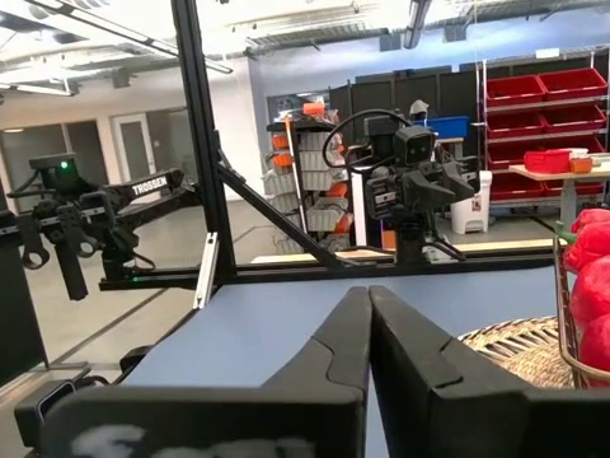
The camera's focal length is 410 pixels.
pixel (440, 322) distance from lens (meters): 0.54
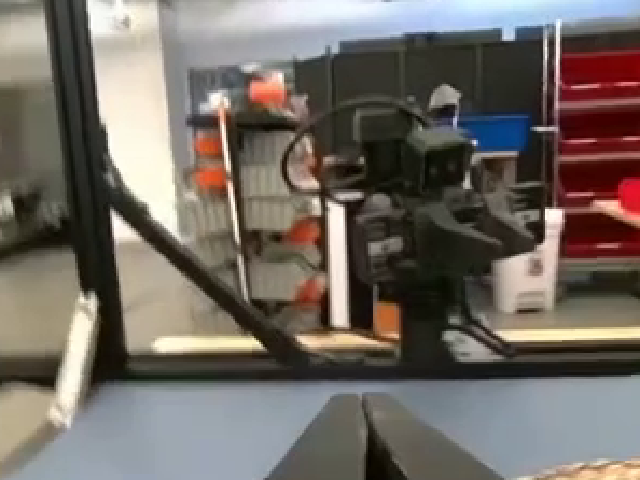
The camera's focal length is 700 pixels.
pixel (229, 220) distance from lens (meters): 2.76
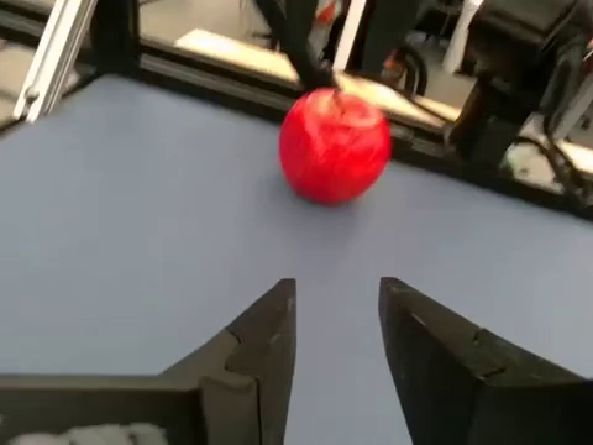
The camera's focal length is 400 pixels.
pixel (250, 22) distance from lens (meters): 2.28
